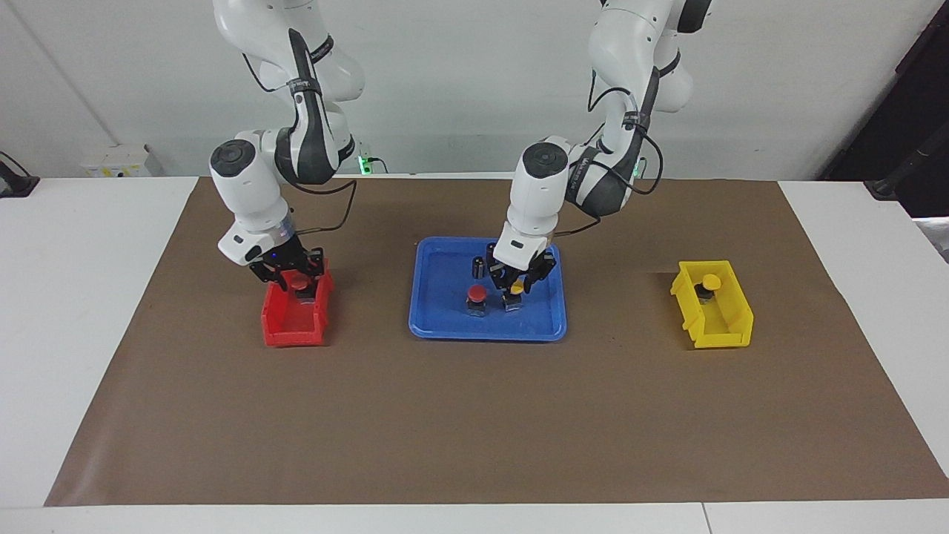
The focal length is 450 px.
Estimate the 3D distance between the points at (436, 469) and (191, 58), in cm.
161.3
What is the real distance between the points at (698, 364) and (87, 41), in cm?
206.8
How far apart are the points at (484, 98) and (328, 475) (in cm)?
142.8
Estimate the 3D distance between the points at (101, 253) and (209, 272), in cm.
27.4
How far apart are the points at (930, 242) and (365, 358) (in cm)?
143.7
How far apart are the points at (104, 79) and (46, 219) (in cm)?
78.2
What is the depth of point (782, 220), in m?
1.184
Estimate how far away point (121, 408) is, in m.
0.867
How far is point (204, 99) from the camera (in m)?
1.697
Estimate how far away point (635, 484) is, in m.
0.802
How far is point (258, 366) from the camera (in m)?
0.923
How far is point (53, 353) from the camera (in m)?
0.928
